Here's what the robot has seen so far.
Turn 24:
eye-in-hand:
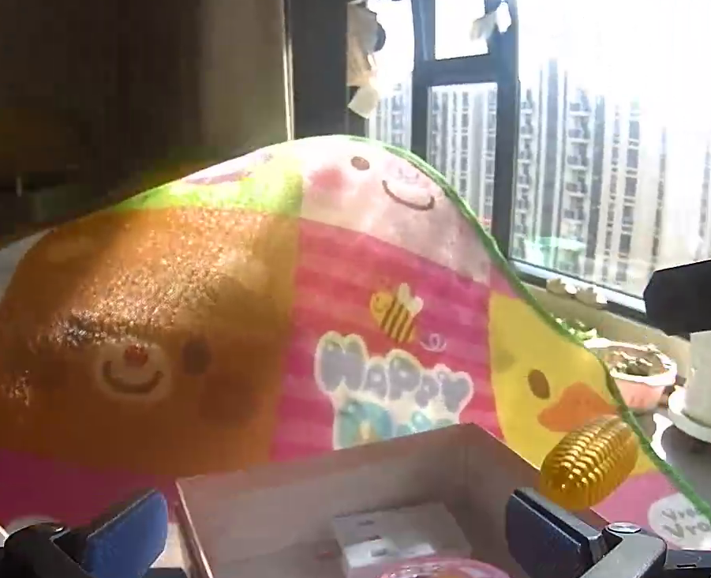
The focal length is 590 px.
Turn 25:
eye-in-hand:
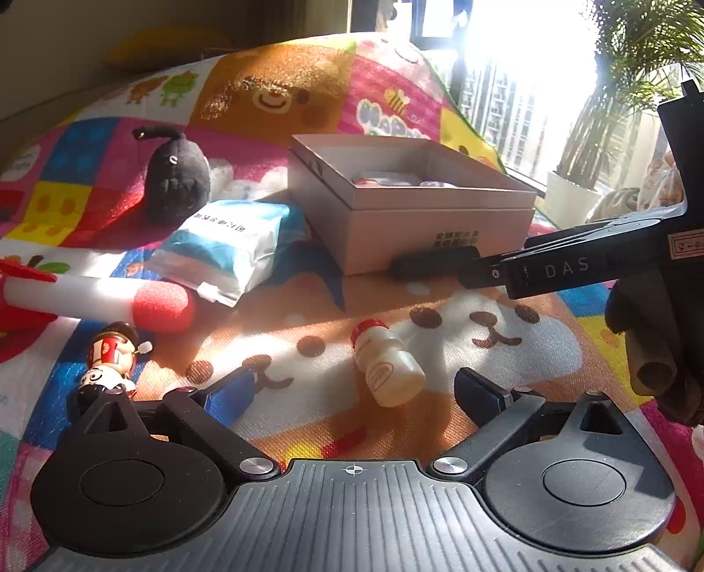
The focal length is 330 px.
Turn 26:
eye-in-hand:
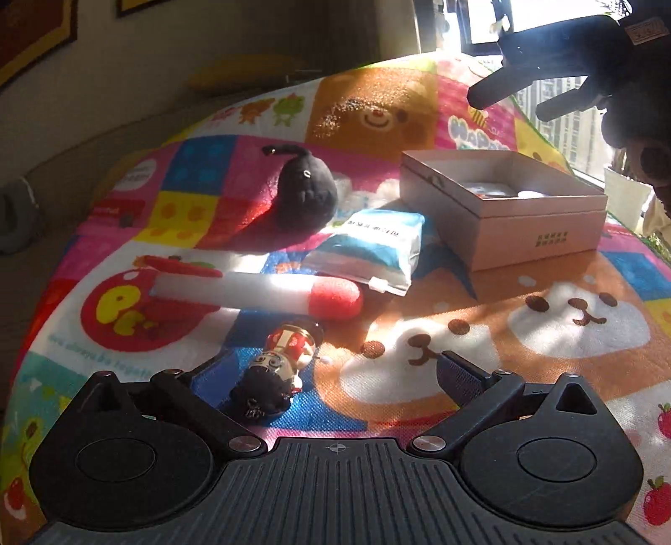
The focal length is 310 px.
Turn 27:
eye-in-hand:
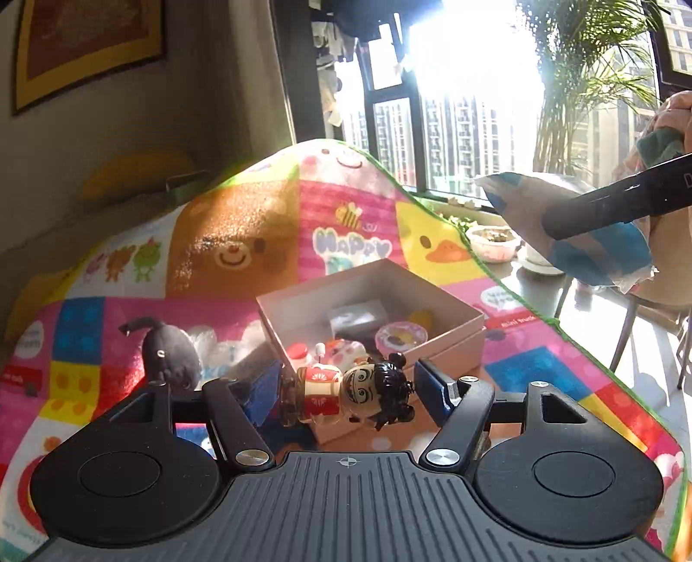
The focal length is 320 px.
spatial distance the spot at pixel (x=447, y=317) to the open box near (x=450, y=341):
76mm
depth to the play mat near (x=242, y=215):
462mm
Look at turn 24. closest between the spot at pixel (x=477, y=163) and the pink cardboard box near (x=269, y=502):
the pink cardboard box near (x=269, y=502)
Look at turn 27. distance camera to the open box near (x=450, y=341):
300mm
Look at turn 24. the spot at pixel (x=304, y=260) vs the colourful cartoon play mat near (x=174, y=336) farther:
the spot at pixel (x=304, y=260)
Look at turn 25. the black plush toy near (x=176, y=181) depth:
265mm
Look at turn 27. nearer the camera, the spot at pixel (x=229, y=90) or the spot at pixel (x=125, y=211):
the spot at pixel (x=229, y=90)
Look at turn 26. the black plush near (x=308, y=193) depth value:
332mm
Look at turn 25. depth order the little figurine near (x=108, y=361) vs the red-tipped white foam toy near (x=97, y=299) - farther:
the red-tipped white foam toy
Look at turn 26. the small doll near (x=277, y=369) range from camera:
147mm
